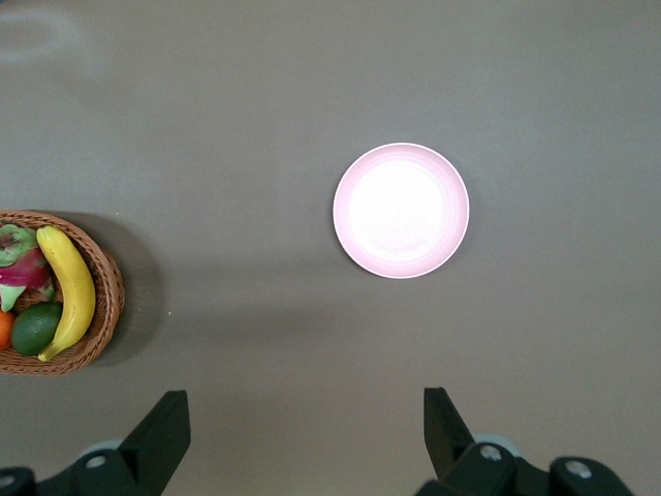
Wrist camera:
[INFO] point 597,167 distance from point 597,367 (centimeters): 30
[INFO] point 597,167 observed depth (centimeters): 58
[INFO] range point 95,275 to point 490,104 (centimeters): 66
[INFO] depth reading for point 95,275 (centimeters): 63
